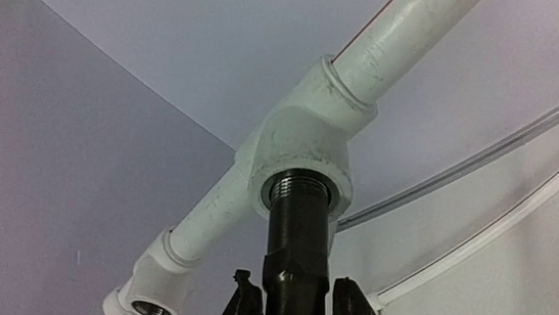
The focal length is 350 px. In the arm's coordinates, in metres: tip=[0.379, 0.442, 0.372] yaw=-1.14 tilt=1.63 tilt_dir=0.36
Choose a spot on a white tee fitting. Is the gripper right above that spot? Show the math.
White tee fitting: at (298, 140)
Going straight down, the gripper lands at: (303, 296)
Gap right in the picture ~ 0.023 m
Gap up in the picture ~ 0.043 m
Picture right, in the arm's axes = (cos(yaw), sin(yaw)) = (cos(-1.14), sin(-1.14)) = (0.418, -0.909)
Picture up, in the arm's axes = (-sin(yaw), cos(yaw)) = (0.909, 0.418)
Move = gap right * picture right + gap up * picture up = 0.023 * (0.418, -0.909) + 0.043 * (0.909, 0.418) = (0.049, -0.003) m
Goal = tip + move = (0.379, 0.442) + (0.049, -0.003) = (0.428, 0.439) m
Distance to move = sqrt(0.049**2 + (-0.003)**2) = 0.049 m
Lined up (within 0.02 m)? 0.049 >= 0.02, so no
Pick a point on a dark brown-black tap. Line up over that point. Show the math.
Dark brown-black tap: at (298, 232)
Going straight down, the gripper lands at: (303, 296)
Gap right in the picture ~ 0.010 m
Gap up in the picture ~ 0.014 m
Picture right, in the arm's axes = (cos(yaw), sin(yaw)) = (cos(-1.14), sin(-1.14)) = (0.418, -0.909)
Picture up, in the arm's axes = (-sin(yaw), cos(yaw)) = (0.909, 0.418)
Move = gap right * picture right + gap up * picture up = 0.010 * (0.418, -0.909) + 0.014 * (0.909, 0.418) = (0.017, -0.003) m
Goal = tip + move = (0.379, 0.442) + (0.017, -0.003) = (0.396, 0.439) m
Distance to move = sqrt(0.017**2 + (-0.003)**2) = 0.017 m
Already lined up (within 0.02 m)? 0.017 < 0.02, so yes
